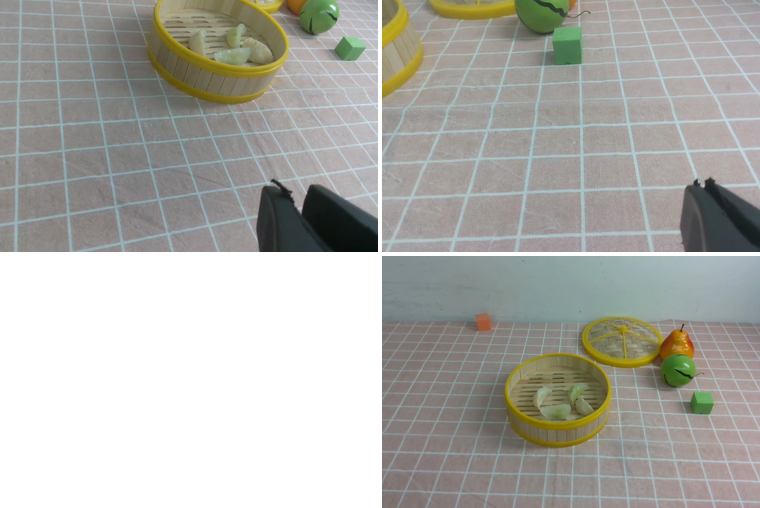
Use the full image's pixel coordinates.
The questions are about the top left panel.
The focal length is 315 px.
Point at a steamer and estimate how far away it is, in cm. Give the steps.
Position in the image: (190, 70)
Endpoints: (148, 51), (288, 51)
Apparent size = 288 − 148 = 140 px
Actual size ≈ 21.6 cm
Depth = focal length × actual size / apparent size = 315 × 21.6 / 140 = 48.6 cm
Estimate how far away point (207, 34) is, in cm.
54.8
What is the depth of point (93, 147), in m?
0.381
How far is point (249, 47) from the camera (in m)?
0.514
